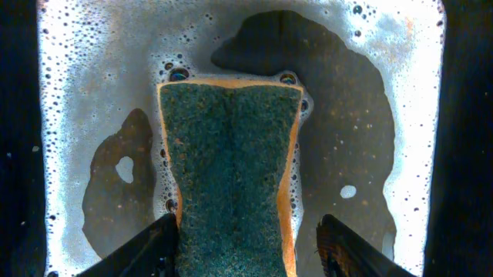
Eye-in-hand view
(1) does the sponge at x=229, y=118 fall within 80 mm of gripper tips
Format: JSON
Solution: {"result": true}
